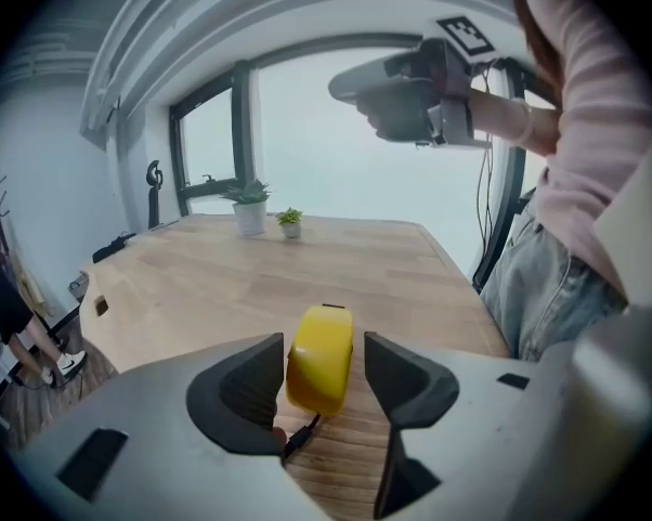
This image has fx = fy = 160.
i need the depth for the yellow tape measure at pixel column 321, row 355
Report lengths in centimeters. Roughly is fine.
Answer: 8 centimeters
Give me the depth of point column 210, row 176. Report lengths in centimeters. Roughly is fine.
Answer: 114 centimeters
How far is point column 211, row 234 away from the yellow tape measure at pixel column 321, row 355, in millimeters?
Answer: 603 millimeters
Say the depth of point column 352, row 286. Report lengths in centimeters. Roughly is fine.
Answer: 26 centimeters
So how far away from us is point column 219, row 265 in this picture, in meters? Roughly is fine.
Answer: 0.31 meters
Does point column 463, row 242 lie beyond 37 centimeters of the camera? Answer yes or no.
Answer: Yes
